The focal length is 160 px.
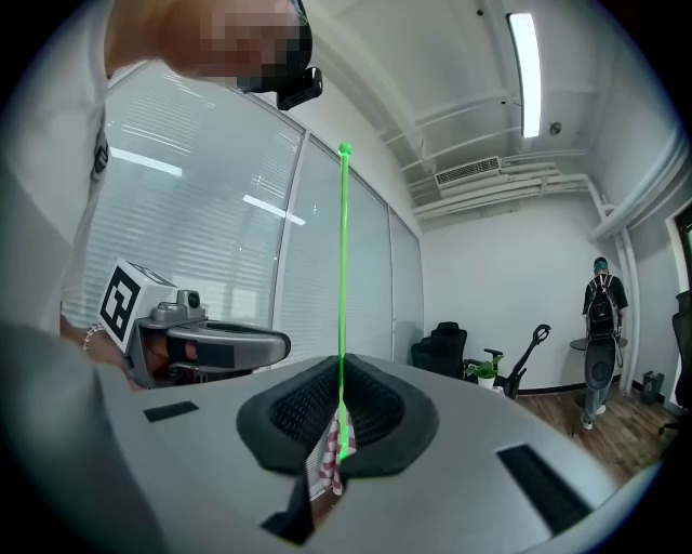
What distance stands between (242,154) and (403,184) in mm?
2317

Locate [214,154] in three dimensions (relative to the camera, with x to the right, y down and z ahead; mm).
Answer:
(-562, -515, 489)

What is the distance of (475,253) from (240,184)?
277.9 cm

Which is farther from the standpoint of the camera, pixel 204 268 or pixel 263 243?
pixel 263 243

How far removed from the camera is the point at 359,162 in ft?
4.422

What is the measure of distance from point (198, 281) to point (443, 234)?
2.963 meters

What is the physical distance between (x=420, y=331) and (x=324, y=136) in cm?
235.3

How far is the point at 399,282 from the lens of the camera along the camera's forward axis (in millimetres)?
1604

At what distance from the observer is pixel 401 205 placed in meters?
2.002

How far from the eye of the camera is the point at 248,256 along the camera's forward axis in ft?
1.952

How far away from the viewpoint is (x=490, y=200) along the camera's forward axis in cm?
168.7

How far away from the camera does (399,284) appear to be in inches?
62.96

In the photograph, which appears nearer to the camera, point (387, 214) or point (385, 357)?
point (385, 357)

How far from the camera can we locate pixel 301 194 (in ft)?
2.681

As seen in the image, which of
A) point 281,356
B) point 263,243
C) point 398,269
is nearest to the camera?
point 281,356

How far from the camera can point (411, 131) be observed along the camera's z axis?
62.37 inches

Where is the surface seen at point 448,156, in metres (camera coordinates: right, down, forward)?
(1.503, -1.720, 1.839)
